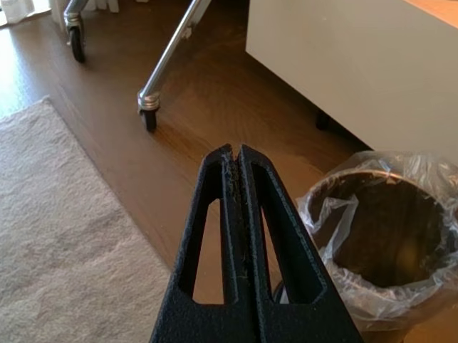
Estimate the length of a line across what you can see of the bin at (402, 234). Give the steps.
Real size ≈ 23.7 cm
Edges: (360, 152), (442, 310)
Size in the image = sqrt((442 - 360)^2 + (310 - 152)^2) = 178 px
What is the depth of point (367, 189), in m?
0.662
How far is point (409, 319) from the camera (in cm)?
50.7
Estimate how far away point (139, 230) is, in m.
0.960
